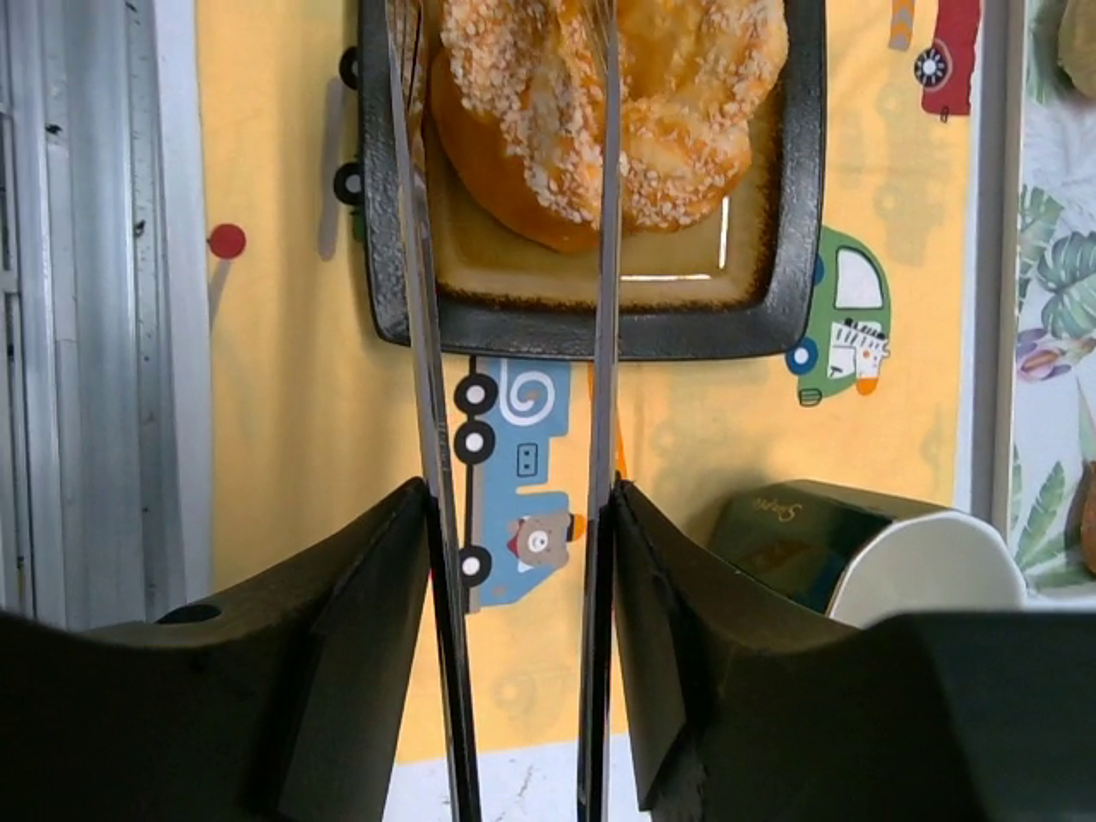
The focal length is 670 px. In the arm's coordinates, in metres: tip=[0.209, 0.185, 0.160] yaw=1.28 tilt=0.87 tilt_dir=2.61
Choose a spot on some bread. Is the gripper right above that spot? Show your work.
Bread: pixel (668, 103)
Where the gripper would land: (441, 440)
Error right in the image ~ 0.063 m
Error up in the image ~ 0.117 m
Image right, in the arm's axes = (cos(yaw), sin(yaw)) = (cos(1.28), sin(1.28)) = (0.287, 0.958)
Image up, in the arm's axes = (-sin(yaw), cos(yaw)) = (-0.958, 0.287)
Move = error right * image right + error up * image up = 0.063 * (0.287, 0.958) + 0.117 * (-0.958, 0.287) = (-0.094, 0.094) m
New position = tip + move = (0.209, 0.185) + (-0.094, 0.094) = (0.115, 0.279) m
Distance to move = sqrt((-0.094)**2 + 0.094**2) = 0.133 m
Lined up (within 0.02 m)? 0.133 >= 0.02, so no
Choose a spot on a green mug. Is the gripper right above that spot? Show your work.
Green mug: pixel (805, 523)
Where the gripper would land: (441, 440)
Error right in the image ~ 0.130 m
Error up in the image ~ -0.028 m
Image right, in the arm's axes = (cos(yaw), sin(yaw)) = (cos(1.28), sin(1.28)) = (0.287, 0.958)
Image up, in the arm's axes = (-sin(yaw), cos(yaw)) = (-0.958, 0.287)
Move = error right * image right + error up * image up = 0.130 * (0.287, 0.958) + (-0.028) * (-0.958, 0.287) = (0.064, 0.117) m
New position = tip + move = (0.209, 0.185) + (0.064, 0.117) = (0.273, 0.302) m
Distance to move = sqrt(0.064**2 + 0.117**2) = 0.133 m
Lined up (within 0.02 m)? 0.133 >= 0.02, so no
